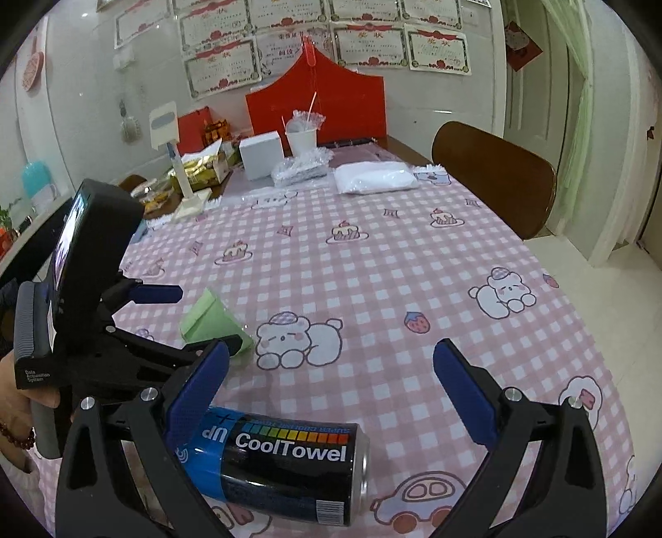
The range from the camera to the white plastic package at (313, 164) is 47.2 cm.
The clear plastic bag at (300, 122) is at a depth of 49.9 cm.
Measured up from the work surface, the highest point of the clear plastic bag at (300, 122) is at 12.0 cm.
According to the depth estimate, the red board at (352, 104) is 63.2 cm from the camera.
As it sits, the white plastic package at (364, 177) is 2.7 cm tall.
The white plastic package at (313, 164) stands 4.9 cm high.
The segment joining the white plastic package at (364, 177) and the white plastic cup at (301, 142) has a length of 21.2 cm.
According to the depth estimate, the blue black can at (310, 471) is 8.8 cm from the camera.
